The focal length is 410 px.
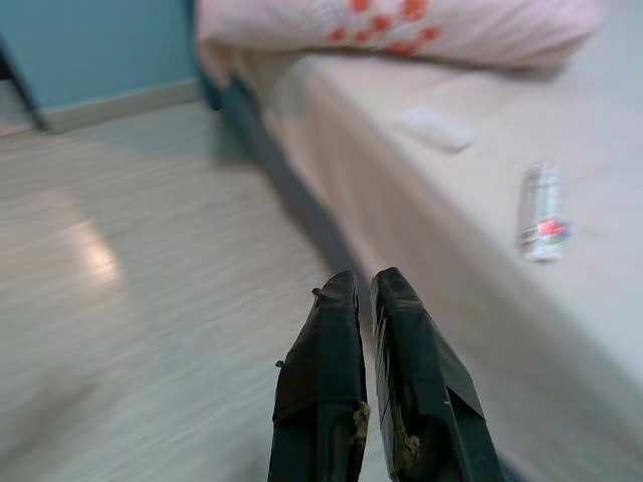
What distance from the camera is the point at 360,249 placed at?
26.06 inches

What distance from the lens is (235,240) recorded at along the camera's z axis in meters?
0.947

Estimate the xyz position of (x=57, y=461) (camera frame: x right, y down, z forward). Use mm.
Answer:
(-488, 416, 759)

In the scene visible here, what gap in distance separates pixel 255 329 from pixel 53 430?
0.423 metres

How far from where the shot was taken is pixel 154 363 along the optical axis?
813 mm

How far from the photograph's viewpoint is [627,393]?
364mm

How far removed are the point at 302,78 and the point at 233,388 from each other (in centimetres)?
57.5

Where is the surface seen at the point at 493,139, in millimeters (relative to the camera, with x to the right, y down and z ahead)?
(233, -132, 549)

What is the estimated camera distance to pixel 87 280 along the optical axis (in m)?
0.882

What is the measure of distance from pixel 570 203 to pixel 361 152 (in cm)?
27.3

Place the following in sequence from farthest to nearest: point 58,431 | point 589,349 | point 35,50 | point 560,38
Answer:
point 35,50, point 58,431, point 560,38, point 589,349

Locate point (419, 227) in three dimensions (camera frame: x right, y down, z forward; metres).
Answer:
(0.127, -0.013, 0.528)

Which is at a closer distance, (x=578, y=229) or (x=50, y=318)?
(x=578, y=229)

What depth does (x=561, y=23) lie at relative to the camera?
0.535m

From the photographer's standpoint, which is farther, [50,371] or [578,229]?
[50,371]

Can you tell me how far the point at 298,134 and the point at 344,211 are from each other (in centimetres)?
16.9

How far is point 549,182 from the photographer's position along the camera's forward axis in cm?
50.3

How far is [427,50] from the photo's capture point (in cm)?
58.9

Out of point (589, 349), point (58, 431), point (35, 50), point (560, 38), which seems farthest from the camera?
point (35, 50)

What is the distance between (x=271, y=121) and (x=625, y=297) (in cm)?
63.6

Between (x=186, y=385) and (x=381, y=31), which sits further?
(x=186, y=385)

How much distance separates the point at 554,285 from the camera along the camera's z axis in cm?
41.4

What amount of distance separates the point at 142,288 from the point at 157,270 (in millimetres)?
49
